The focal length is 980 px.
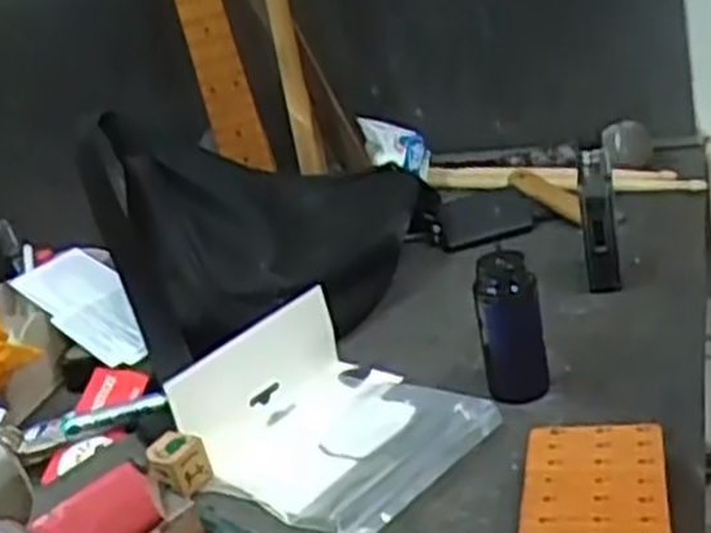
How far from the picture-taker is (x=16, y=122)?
0.929m

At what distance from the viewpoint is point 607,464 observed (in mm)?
526

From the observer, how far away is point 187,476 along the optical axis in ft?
2.035

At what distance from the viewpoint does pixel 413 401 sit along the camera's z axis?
665 mm

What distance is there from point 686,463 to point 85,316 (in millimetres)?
481

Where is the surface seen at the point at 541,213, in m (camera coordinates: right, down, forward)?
(0.179, -0.051, 0.949)

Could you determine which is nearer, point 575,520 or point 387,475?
point 575,520

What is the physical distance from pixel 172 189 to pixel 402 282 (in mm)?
211

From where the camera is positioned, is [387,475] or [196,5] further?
[196,5]

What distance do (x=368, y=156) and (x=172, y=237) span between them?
0.351 metres

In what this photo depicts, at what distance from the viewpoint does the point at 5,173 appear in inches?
36.20

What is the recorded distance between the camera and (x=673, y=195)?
37.02 inches

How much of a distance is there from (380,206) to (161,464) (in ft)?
1.080

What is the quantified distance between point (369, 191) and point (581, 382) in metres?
0.290

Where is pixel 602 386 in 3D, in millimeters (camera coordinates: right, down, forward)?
(163, 79, 651)

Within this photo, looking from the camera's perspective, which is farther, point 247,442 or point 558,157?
point 558,157

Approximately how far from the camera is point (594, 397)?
0.646m

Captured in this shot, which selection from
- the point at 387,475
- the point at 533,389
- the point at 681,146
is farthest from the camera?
the point at 681,146

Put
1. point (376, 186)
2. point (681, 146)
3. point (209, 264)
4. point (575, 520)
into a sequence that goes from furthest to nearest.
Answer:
point (681, 146), point (376, 186), point (209, 264), point (575, 520)

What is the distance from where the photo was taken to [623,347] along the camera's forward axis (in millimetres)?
691

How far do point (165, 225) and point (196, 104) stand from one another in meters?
0.410

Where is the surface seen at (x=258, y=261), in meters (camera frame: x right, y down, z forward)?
(-0.077, -0.004, 0.773)

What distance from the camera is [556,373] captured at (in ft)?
2.198
